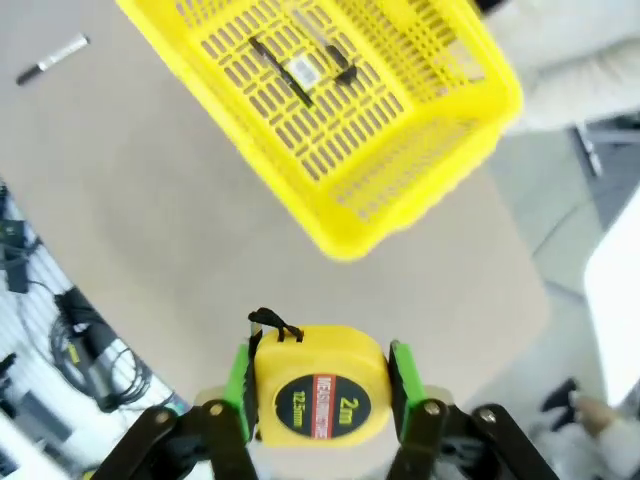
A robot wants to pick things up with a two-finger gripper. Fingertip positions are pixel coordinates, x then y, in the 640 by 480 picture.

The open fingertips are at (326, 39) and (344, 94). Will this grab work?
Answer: Yes

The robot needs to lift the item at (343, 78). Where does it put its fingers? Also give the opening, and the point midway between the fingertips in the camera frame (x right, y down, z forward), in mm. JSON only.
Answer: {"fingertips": [[325, 75], [355, 58]], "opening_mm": 50, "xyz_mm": [28, -242, 443]}

